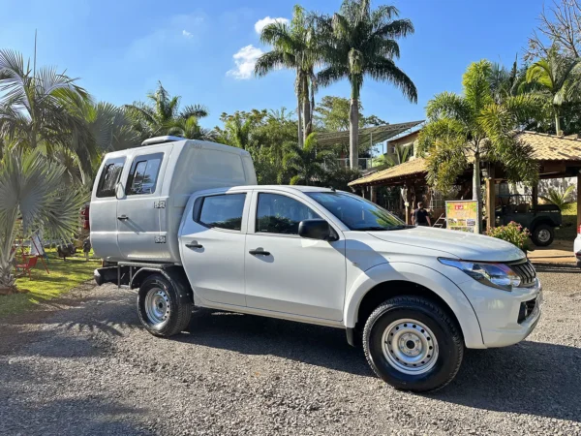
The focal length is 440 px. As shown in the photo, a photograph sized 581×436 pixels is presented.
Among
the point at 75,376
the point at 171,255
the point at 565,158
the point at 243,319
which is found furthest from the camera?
the point at 565,158

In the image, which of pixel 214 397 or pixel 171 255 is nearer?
pixel 214 397

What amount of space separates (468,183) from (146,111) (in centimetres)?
1950

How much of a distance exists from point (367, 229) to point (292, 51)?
26772mm

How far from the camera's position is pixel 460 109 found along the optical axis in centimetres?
1225

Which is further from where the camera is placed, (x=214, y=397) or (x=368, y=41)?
(x=368, y=41)

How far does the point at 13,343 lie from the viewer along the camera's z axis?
5.60 m

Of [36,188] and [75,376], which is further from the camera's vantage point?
[36,188]

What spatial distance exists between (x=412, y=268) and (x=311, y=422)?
152 cm

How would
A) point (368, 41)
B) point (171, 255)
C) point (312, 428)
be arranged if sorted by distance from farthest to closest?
point (368, 41)
point (171, 255)
point (312, 428)

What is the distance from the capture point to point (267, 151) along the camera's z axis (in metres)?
33.0

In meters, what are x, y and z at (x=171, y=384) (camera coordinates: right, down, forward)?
(-1.11, 1.56, 4.13)

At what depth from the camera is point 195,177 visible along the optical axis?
5793mm

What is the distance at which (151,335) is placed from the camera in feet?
18.7

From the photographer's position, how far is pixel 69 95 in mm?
10781

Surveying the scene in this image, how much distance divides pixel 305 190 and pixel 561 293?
238 inches

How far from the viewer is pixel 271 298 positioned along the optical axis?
15.3 ft

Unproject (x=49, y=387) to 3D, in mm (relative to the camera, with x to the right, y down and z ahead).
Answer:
(-2254, 1583, 4129)

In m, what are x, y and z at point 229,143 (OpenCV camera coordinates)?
(-3.76, -4.60, 27.36)

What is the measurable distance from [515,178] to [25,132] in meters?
12.6

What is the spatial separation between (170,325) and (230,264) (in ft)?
4.15

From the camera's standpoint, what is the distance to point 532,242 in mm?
15352

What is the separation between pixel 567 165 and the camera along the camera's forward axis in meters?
12.9
